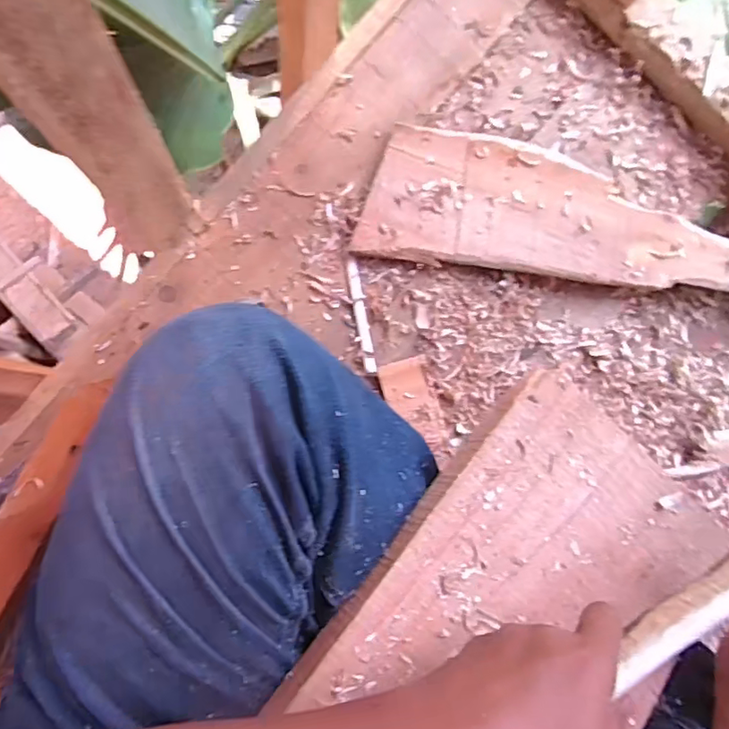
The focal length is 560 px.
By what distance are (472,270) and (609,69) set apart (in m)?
0.242

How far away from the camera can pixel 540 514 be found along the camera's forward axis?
14.08 inches

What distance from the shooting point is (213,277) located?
0.510 meters

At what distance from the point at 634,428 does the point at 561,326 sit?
0.420 ft

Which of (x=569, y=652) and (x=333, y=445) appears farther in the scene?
(x=333, y=445)

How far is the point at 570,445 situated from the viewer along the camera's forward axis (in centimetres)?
37.4

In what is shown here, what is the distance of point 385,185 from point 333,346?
155 millimetres

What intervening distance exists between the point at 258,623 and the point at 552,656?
0.501ft

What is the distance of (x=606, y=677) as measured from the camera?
0.256m

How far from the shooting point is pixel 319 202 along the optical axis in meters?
0.523

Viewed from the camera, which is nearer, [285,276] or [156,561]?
[156,561]

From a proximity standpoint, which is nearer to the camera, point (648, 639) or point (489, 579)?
point (648, 639)

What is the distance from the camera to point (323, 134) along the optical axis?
1.731 feet

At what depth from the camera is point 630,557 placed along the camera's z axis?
373 millimetres

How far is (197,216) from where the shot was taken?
50.9 cm

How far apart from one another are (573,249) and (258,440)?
37.4 centimetres

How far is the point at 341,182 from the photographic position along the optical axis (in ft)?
1.730

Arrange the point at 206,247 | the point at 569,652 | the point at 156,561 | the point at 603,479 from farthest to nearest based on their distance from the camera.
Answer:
the point at 206,247 → the point at 603,479 → the point at 156,561 → the point at 569,652

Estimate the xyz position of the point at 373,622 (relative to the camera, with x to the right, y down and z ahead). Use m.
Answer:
(0.005, 0.148, 0.314)

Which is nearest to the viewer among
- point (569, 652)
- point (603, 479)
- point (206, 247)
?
point (569, 652)

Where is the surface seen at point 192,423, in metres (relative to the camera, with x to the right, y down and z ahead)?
(-0.086, 0.030, 0.277)

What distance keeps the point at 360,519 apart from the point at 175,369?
0.133 meters

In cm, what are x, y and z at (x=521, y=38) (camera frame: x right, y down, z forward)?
(15.2, -31.6, 55.7)
